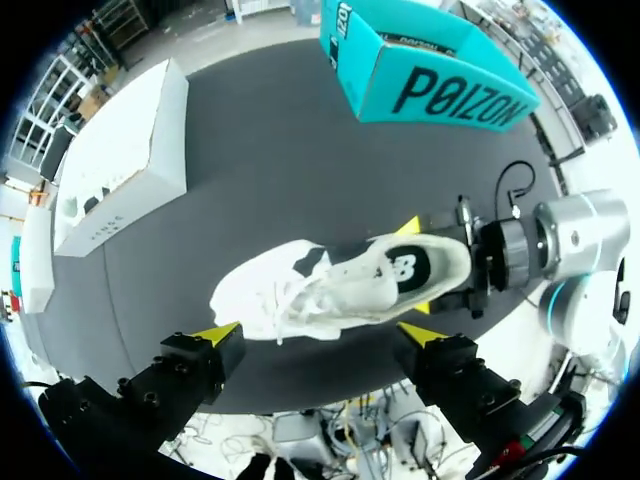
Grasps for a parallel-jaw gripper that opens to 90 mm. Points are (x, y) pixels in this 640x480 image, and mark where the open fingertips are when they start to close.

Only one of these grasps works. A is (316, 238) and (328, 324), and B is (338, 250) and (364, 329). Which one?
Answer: B

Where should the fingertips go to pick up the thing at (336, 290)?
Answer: [[341, 246], [361, 330]]

